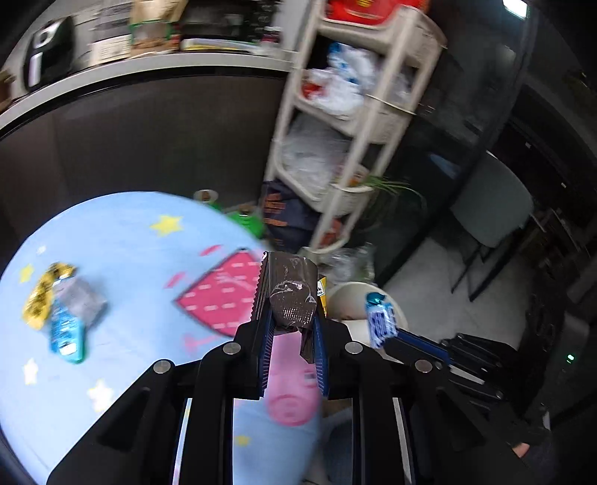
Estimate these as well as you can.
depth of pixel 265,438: 17.3 centimeters
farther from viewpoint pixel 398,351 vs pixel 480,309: pixel 480,309
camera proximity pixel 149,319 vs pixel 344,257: pixel 149,319
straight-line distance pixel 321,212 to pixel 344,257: 20.3 centimeters
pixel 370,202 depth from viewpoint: 85.0 centimeters
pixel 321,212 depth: 75.2 centimeters
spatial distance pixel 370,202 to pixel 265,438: 84.4 centimeters
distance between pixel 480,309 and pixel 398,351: 168.6 centimeters
